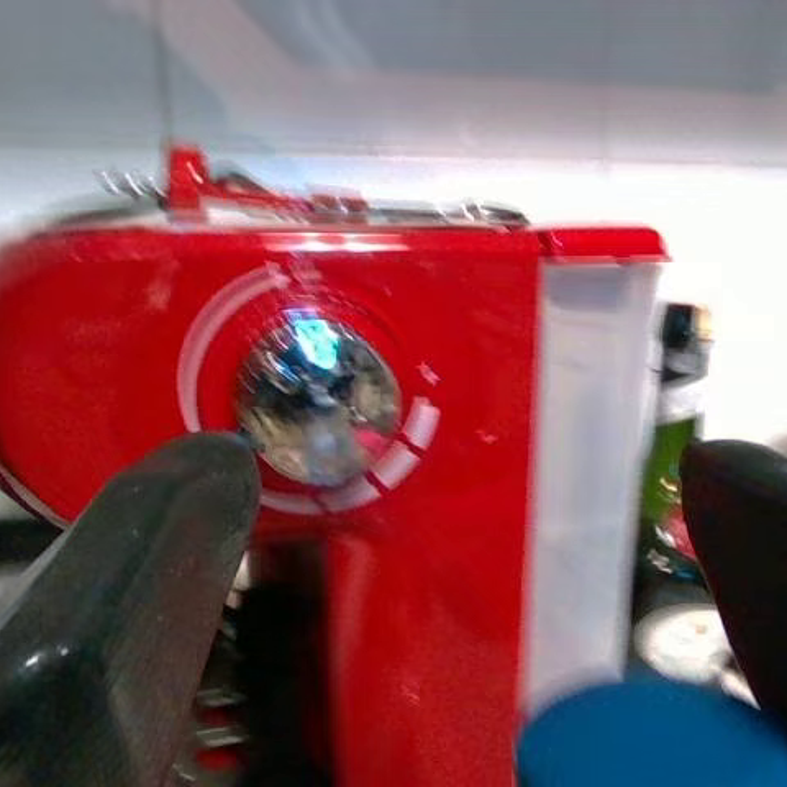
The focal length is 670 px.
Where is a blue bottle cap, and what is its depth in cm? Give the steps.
Location: (655, 730)
Edge pixels: (525, 728), (776, 728)
Size in pixels = 776 − 525 = 251 px
Real size ≈ 2.8 cm
Depth = focal length × real size ÷ size in pixels = 670 × 2.8 ÷ 251 = 7.5 cm
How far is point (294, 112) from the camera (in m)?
0.400
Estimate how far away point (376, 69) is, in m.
0.409
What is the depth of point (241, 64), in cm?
38.6
